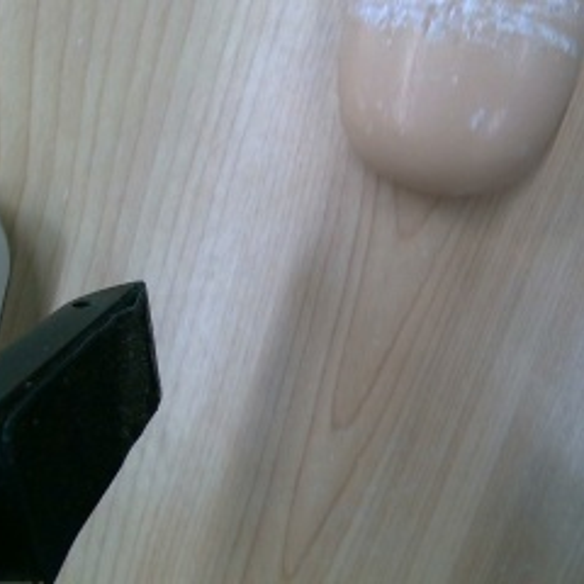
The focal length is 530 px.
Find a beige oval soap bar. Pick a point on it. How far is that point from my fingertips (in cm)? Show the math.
Where the fingertips would meet: pixel (407, 327), depth: about 11.4 cm
Beige oval soap bar: pixel (458, 79), depth: about 11.7 cm
Ahead = object depth - fingertip depth = 11.7 - 11.4 = 0.3 cm
Right of the fingertips: about 1.2 cm
Down from the fingertips: about -5.5 cm
Distance = sqrt(ahead^2 + right^2 + down^2) = sqrt(0.3^2 + 1.2^2 + (-5.5)^2) = 5.6 cm
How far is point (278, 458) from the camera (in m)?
0.16
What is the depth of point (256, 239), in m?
0.15
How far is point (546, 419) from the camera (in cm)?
15.3
